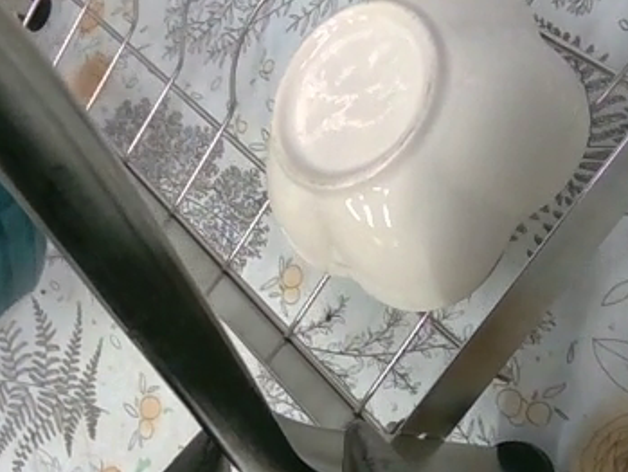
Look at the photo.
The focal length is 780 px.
**The white bowl at (429, 128) width?
(A) 90 millimetres
(B) 61 millimetres
(C) 41 millimetres**
(A) 90 millimetres

